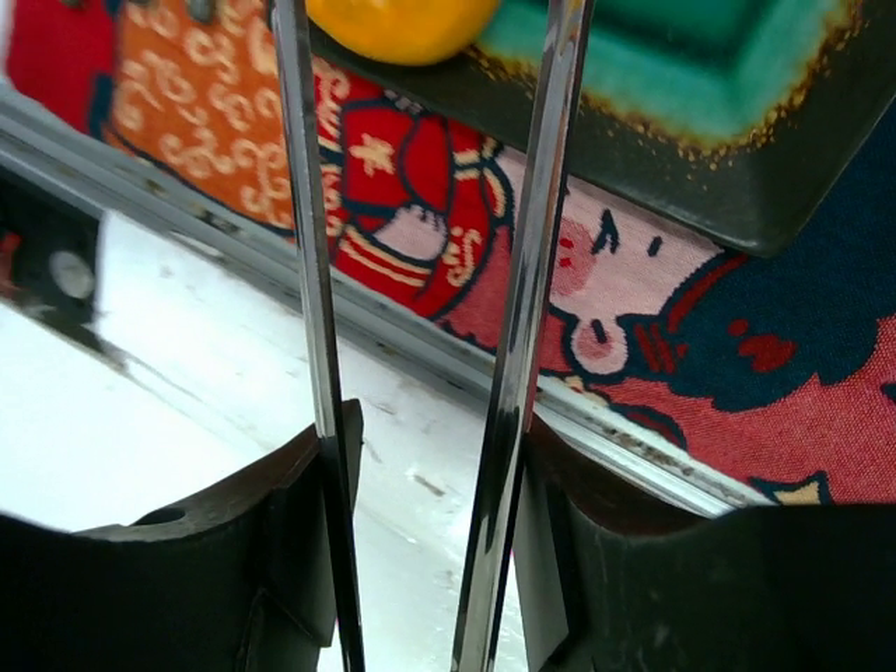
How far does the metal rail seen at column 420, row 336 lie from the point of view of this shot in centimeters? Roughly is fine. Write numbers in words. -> Twenty-five centimetres
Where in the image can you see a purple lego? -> Not found
